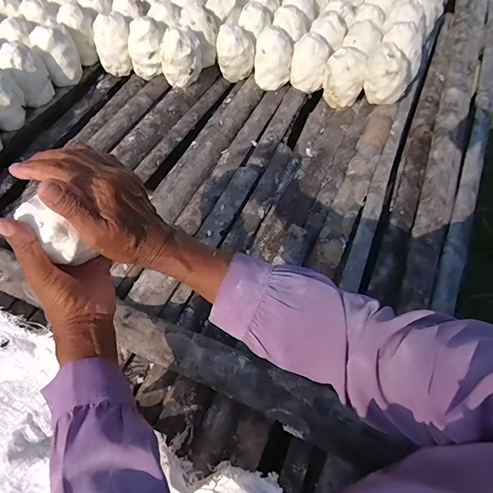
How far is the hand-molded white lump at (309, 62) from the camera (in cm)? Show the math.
Opposite edges: (318, 34), (300, 91)
True size ≈ 12.5 cm
Size in pixels = √((318 − 300)² + (91 − 34)²) = 60 px
Focal length ≈ 380 px
Depth = focal length × true size / size in pixels = 380 × 12.5 / 60 = 79.2 cm
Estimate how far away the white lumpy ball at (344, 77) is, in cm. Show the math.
Opposite edges: (349, 46), (339, 109)
True size ≈ 12.8 cm
Size in pixels = √((349 − 339)² + (109 − 46)²) = 64 px
Depth = focal length × true size / size in pixels = 380 × 12.8 / 64 = 76.0 cm
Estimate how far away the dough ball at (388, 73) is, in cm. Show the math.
Opposite edges: (388, 42), (388, 104)
True size ≈ 12.1 cm
Size in pixels = 104 − 42 = 62 px
Depth = focal length × true size / size in pixels = 380 × 12.1 / 62 = 74.2 cm
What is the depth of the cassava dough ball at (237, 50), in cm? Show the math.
Opposite edges: (235, 24), (235, 83)
True size ≈ 12.5 cm
Size in pixels = 83 − 24 = 59 px
Depth = focal length × true size / size in pixels = 380 × 12.5 / 59 = 80.5 cm
